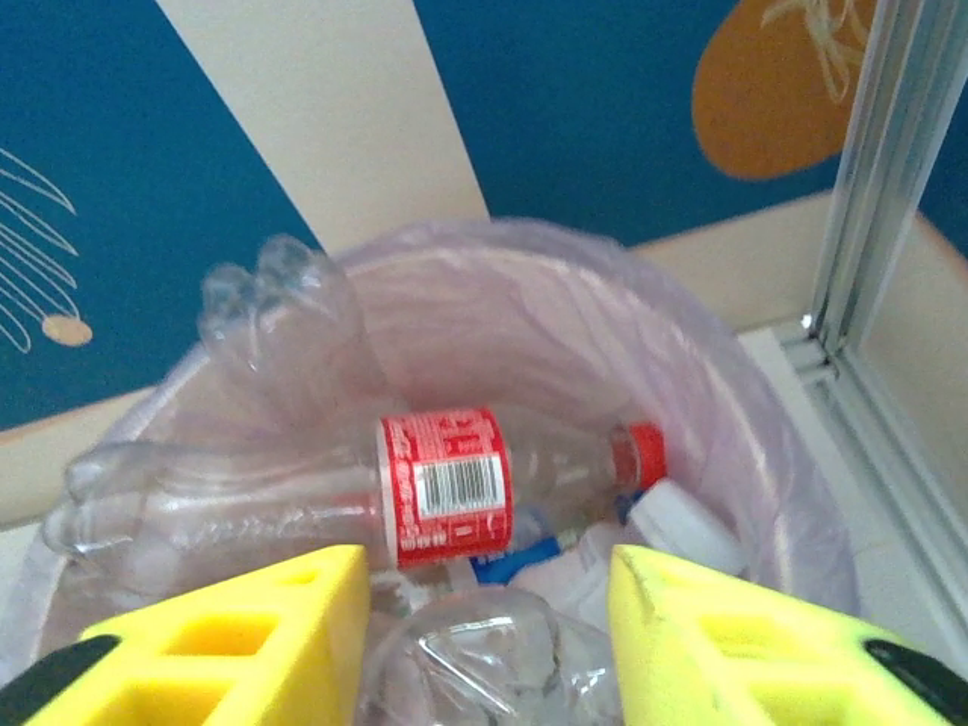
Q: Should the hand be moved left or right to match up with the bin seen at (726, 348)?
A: Right
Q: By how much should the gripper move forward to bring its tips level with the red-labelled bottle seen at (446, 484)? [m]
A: About 0.108m
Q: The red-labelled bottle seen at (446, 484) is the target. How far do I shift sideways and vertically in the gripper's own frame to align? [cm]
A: Left by 1.5cm, then down by 6.8cm
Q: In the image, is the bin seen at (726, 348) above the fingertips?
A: Yes
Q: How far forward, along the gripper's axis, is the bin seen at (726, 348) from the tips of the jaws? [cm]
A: About 11.1cm
